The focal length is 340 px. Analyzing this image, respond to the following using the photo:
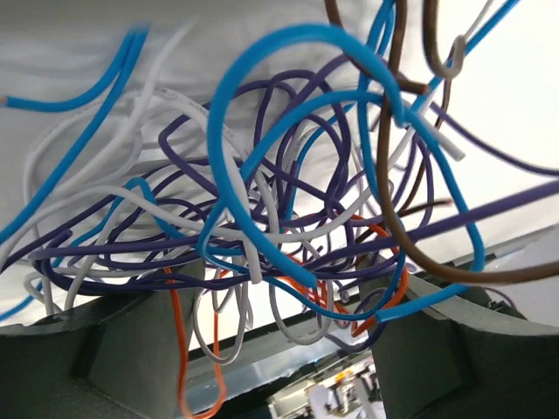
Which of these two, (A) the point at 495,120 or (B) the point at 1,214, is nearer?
(B) the point at 1,214

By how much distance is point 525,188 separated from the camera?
245 millimetres

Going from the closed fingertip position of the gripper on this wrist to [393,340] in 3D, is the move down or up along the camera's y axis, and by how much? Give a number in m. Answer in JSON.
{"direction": "down", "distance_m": 0.021}

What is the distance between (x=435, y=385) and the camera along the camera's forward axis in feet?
0.250

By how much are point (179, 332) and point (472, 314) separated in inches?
3.61

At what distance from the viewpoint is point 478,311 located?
0.258 ft

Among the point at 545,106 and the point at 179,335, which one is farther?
the point at 545,106

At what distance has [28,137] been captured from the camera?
0.261 ft

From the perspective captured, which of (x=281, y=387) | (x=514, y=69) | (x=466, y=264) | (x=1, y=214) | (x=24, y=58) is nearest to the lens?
(x=24, y=58)

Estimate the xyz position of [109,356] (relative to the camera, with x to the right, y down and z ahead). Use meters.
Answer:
(-0.037, 0.031, 0.073)

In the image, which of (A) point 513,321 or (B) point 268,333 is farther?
(B) point 268,333

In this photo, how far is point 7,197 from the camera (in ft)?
0.302

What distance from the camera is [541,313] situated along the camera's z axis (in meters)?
0.755

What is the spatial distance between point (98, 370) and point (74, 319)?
12mm

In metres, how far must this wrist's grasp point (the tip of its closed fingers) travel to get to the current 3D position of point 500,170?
0.143

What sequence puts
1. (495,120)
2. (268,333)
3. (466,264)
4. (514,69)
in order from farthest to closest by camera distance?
(466,264), (268,333), (495,120), (514,69)

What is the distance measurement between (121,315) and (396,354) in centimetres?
7.7

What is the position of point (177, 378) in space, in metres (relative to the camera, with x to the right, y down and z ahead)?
(-0.037, 0.057, 0.120)

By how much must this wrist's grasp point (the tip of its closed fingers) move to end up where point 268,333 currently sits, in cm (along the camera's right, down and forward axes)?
(-1.3, 11.1, 22.1)

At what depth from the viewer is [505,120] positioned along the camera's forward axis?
0.145 meters

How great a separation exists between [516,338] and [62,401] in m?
0.077

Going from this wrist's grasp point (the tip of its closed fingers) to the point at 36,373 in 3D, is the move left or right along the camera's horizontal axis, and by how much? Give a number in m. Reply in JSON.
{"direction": "left", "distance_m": 0.037}

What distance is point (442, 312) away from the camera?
0.254 ft

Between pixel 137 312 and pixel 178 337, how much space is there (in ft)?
0.124

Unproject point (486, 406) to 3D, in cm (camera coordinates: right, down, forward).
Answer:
(3.7, 3.5, 6.2)

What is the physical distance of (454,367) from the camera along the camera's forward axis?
67 millimetres

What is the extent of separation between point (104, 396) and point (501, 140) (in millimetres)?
184
